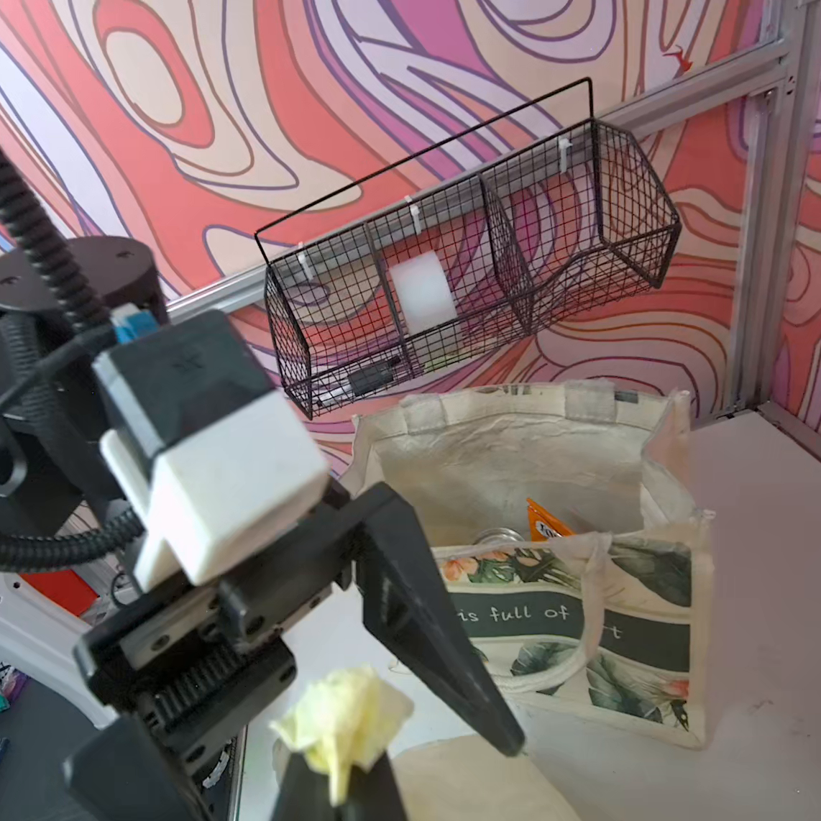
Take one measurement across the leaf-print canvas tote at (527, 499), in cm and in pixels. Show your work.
Actual size ≈ 29.1 cm
Opposite edges: (519, 701), (533, 384)
Apparent size = sqrt((533 - 519)^2 + (701 - 384)^2) = 317 px
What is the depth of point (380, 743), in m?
0.07
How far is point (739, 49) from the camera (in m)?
0.47
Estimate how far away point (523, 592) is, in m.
0.40
